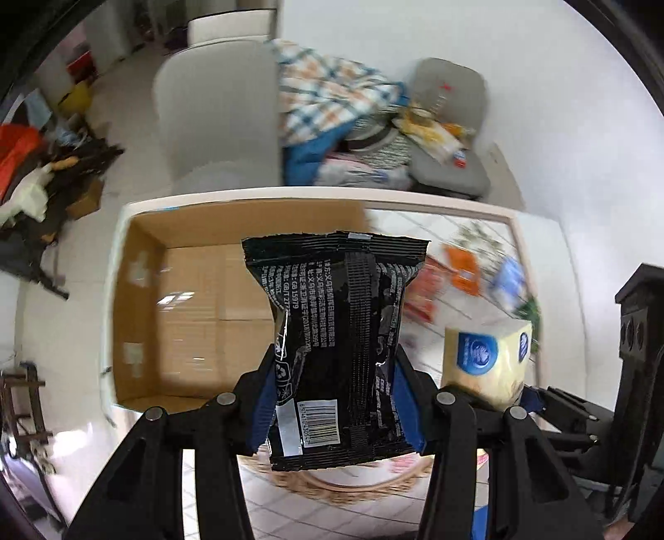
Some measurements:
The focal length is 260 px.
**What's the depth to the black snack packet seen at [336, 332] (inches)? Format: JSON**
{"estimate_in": 4.1}

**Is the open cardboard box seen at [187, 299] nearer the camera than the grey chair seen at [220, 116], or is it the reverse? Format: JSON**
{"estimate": "open cardboard box"}

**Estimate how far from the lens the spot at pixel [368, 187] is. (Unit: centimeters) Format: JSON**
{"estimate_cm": 97.6}

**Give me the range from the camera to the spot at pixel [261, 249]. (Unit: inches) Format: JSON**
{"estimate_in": 4.0}

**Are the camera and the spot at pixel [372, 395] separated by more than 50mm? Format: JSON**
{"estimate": true}

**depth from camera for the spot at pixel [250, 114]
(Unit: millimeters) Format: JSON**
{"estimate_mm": 575}

